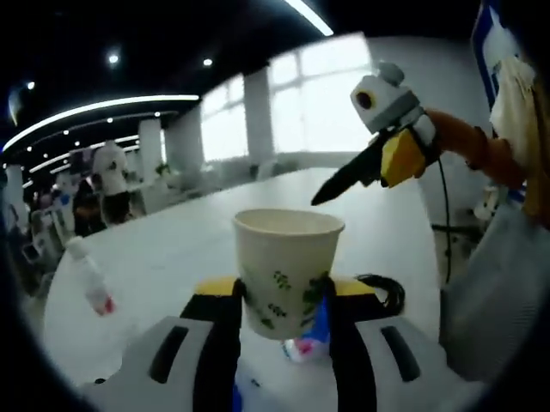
Prompt: How far does the camera sit from the surface at column 304, row 192?
A) 973 millimeters B) 258 millimeters C) 625 millimeters D) 401 millimeters
Response: A

Prompt: how far apart the blue packet located at column 320, row 324 and the white bench located at column 172, row 257
A) 275 millimeters B) 584 millimeters C) 401 millimeters D) 189 millimeters
Response: C

Prompt: what's the real distance the surface at column 164, row 191 to the paper cup located at column 286, row 270
A) 16618 millimeters B) 5467 millimeters C) 3136 millimeters D) 9531 millimeters
Response: C

Prompt: Is the paper cup located at column 286, row 270 less than 100 millimeters from the camera?
A) No B) Yes
Response: B

Prompt: closer to camera: the blue packet located at column 320, row 324 or the white bench located at column 172, row 257?
A) the blue packet B) the white bench
Response: A

Prompt: What's nearer the camera in this picture, the surface at column 428, row 254 or the surface at column 352, row 149?
A) the surface at column 428, row 254 B) the surface at column 352, row 149
Response: A

